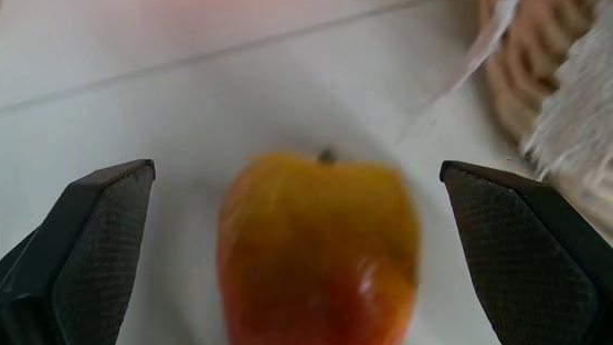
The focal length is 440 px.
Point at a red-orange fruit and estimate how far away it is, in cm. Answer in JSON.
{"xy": [317, 274], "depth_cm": 9.7}
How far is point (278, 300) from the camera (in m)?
0.10
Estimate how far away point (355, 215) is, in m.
0.10
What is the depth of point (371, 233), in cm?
10.1
